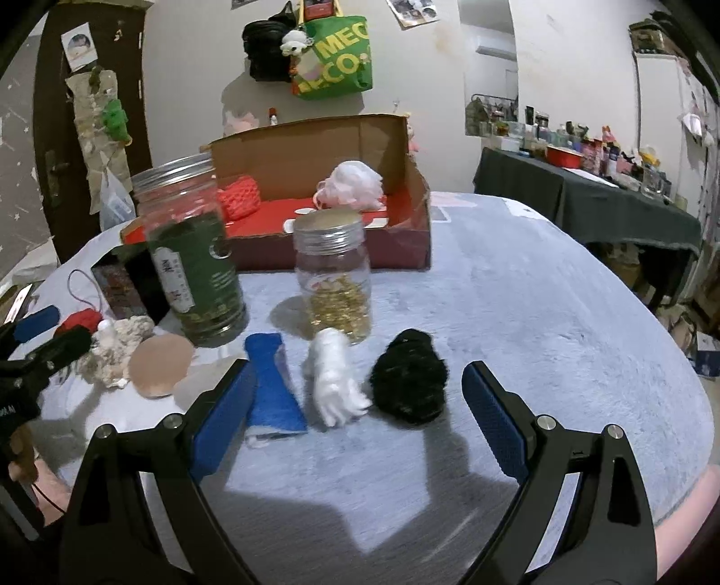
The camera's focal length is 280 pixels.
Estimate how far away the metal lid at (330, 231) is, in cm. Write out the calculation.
True span ≈ 3.7 cm
Edges: (293, 239), (362, 225)
Span in the image = √((362 − 293)² + (239 − 225)²) = 70 px
Distance from the camera = focal length × true span / span in the image = 280 × 3.7 / 70 = 14.8 cm
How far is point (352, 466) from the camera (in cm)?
10.4
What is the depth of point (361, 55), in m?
0.791
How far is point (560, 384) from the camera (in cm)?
12.4
